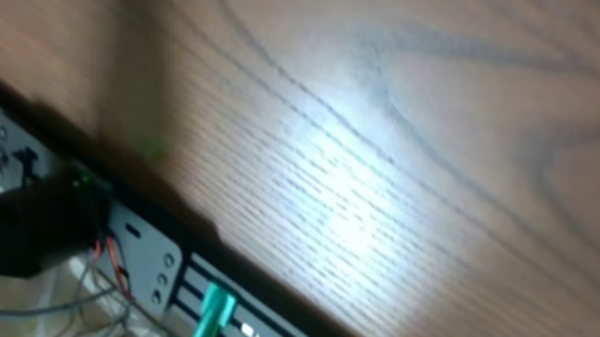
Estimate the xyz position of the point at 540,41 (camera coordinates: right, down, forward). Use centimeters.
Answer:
(10.8, -5.7, 23.8)

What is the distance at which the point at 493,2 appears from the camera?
24.3 cm

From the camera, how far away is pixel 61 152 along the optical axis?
37.3 centimetres

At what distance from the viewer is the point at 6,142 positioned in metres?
0.395

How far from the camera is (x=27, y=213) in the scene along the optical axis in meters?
0.323

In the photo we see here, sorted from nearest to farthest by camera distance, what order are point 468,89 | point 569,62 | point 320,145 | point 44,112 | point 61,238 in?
point 569,62 < point 468,89 < point 320,145 < point 61,238 < point 44,112

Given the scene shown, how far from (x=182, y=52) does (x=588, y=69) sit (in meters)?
0.227

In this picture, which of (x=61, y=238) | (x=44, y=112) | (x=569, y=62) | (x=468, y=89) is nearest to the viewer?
(x=569, y=62)

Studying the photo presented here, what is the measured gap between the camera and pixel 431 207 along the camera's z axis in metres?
0.281

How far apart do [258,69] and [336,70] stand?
50mm

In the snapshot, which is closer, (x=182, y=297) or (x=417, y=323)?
(x=417, y=323)

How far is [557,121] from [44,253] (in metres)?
0.318

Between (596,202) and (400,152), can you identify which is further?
(400,152)

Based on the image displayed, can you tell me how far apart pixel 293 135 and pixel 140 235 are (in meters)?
0.139

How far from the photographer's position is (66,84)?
38.8 cm

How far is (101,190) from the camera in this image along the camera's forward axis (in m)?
0.361

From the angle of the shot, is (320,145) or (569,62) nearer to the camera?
(569,62)

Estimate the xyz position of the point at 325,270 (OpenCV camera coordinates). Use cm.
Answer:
(1.6, 6.6, 32.3)

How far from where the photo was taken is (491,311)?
0.917 ft

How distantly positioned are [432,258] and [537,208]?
6.1 centimetres

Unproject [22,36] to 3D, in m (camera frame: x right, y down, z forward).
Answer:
(-0.222, -0.106, 0.397)

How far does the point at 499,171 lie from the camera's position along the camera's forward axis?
10.23 inches

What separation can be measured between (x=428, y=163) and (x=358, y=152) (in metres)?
0.040
